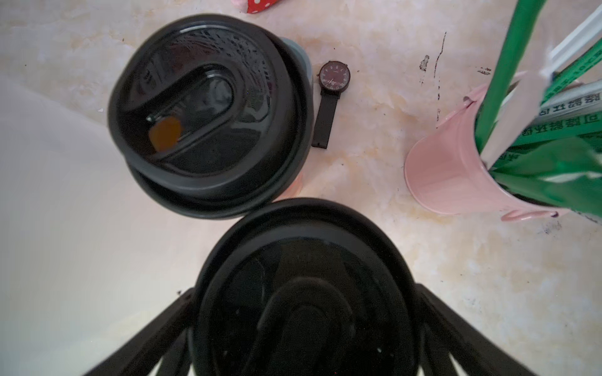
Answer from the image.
The depth at the wristwatch near (329, 97) is 27.4 centimeters.
Of the two, the surface at (497, 92) and the surface at (135, 172), the farther is the surface at (497, 92).
The range from the camera to the surface at (412, 176) is 24.1 centimeters.
Along the camera's viewing axis, the surface at (435, 49) is 28.0 centimeters out.
Relative to the surface at (250, 50), the surface at (82, 219) is further back by 18.2 centimeters.
Measured in 3D, the distance from the wristwatch near (329, 97) to the surface at (203, 107) is 21.6 centimeters.
The distance between the lens and the surface at (203, 107) is 8.7 centimeters.
